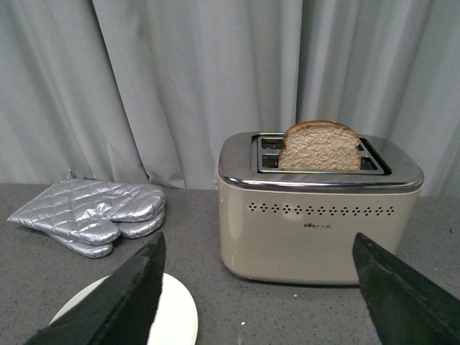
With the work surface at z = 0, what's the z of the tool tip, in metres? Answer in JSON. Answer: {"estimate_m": 0.281}
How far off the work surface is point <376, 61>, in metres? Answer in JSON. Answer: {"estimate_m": 0.254}
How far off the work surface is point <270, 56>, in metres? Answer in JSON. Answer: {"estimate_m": 0.266}
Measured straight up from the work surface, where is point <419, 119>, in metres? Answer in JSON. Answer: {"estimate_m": 0.148}
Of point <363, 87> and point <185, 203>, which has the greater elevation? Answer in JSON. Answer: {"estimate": "point <363, 87>"}
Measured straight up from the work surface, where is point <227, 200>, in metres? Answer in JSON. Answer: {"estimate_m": 0.145}
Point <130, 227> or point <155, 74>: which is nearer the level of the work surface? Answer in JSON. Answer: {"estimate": "point <130, 227>"}
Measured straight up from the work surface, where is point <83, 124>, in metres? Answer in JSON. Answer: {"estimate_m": 0.144}
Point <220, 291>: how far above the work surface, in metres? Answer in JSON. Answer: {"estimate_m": 0.000}
